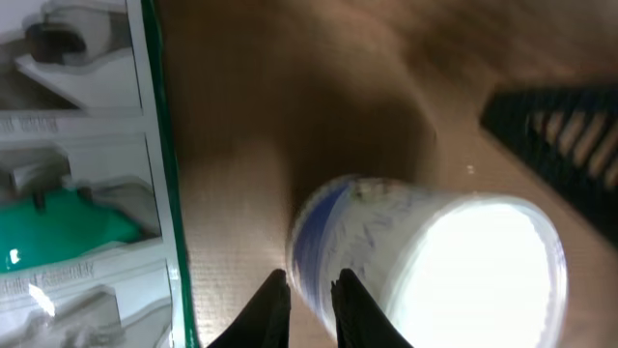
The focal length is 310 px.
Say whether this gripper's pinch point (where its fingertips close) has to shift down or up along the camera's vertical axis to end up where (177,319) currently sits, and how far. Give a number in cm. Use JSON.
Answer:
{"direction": "down", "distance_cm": 2.3}

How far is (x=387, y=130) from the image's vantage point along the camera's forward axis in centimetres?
17.1

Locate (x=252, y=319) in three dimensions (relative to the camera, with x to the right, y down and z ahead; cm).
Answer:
(-1.2, 2.9, 6.3)

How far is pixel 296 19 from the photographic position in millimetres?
143

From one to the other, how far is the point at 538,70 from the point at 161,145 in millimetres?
249

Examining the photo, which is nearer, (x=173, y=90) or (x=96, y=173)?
(x=96, y=173)

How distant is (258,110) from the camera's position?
5.53 inches

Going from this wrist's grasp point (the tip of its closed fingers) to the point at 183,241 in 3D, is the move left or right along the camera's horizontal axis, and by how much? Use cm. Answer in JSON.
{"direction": "left", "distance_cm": 5.1}

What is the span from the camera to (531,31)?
0.698ft

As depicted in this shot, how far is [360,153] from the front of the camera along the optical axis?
0.543 ft

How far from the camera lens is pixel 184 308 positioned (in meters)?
0.125

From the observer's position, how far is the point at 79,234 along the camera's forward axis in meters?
0.102

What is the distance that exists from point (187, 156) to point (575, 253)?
1.060 feet

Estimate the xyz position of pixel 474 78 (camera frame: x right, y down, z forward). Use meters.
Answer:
(0.102, -0.060, 0.195)

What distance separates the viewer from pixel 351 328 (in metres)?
0.065

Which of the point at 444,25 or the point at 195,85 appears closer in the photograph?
the point at 195,85

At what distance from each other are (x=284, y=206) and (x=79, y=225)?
0.080m

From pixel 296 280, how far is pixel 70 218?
3.83 inches

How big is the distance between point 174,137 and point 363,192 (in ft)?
0.265

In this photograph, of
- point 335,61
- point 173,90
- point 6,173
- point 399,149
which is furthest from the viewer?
point 399,149

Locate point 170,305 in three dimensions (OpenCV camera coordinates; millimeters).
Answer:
(-54, 51, 120)

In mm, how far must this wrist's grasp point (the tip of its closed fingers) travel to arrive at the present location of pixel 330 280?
25

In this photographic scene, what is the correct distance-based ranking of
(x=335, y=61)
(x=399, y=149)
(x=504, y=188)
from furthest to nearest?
1. (x=504, y=188)
2. (x=399, y=149)
3. (x=335, y=61)

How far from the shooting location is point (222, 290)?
0.468ft

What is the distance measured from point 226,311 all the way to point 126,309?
0.046 m

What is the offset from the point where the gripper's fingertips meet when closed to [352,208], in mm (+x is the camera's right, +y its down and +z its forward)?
(17, -20, 29)
